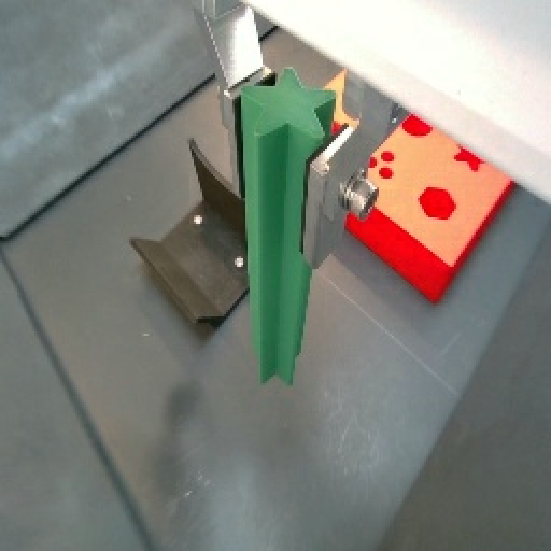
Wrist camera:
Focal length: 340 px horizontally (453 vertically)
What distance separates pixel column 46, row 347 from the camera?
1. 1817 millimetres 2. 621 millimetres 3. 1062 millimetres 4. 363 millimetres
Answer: 4
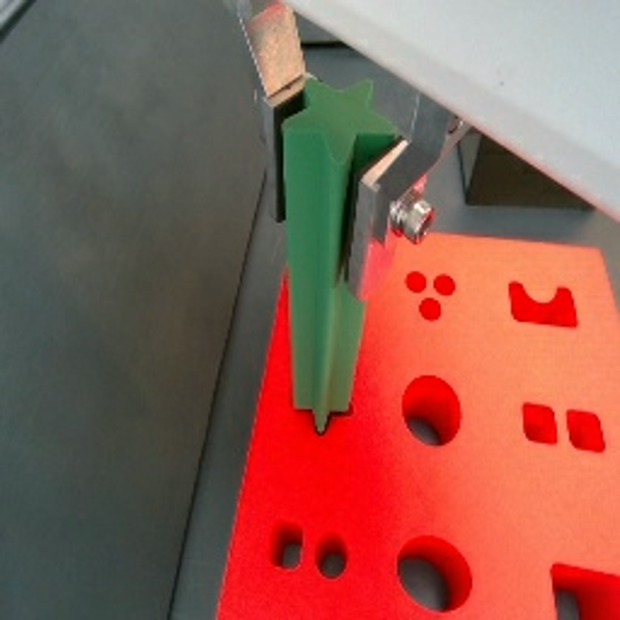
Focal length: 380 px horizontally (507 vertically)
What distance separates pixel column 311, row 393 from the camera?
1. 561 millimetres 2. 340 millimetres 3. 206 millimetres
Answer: 3
